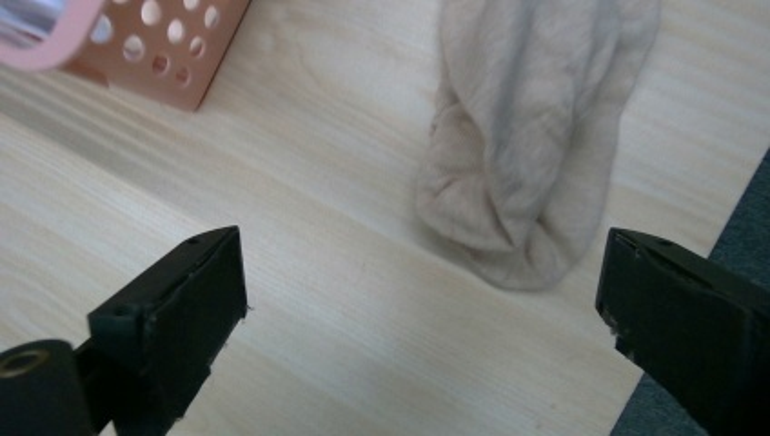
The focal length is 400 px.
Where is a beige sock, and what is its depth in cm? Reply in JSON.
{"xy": [543, 57], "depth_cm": 18.0}
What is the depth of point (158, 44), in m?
0.154
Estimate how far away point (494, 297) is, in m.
0.183
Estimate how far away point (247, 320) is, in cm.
19.7
